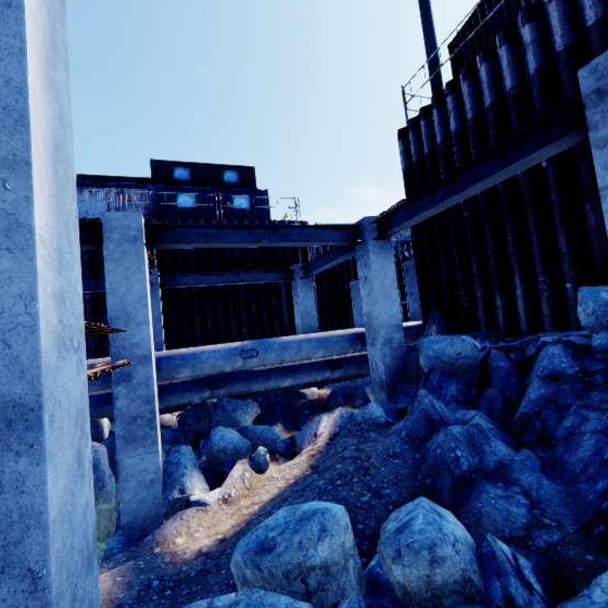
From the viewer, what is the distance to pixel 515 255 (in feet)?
22.5

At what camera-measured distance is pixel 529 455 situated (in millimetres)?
3686

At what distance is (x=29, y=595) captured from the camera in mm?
1134

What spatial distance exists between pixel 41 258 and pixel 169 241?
546 centimetres

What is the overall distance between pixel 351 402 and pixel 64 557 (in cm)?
926

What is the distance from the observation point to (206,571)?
143 inches

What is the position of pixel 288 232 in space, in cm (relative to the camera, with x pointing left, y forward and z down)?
(32, 721, -149)

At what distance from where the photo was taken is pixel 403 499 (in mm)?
3605

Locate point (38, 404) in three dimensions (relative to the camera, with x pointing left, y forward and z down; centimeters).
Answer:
(88, 119, 33)

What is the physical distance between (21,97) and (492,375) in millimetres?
6136

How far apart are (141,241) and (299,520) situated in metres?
5.13

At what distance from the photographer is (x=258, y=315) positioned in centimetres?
1650

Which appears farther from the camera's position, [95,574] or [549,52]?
[549,52]

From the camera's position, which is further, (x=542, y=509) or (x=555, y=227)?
(x=555, y=227)

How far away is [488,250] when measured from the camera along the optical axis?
7473 millimetres

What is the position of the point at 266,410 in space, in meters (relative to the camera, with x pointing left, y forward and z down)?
(1.14, 10.86, 3.30)

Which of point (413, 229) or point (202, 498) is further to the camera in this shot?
point (413, 229)

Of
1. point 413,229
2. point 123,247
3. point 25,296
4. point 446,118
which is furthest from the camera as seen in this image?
point 413,229

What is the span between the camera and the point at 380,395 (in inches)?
297

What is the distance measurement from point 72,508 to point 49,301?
81 cm

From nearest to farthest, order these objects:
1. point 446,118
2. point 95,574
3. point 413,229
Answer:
point 95,574 → point 446,118 → point 413,229

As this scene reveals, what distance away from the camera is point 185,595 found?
3.37 metres

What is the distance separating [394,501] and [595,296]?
160 inches
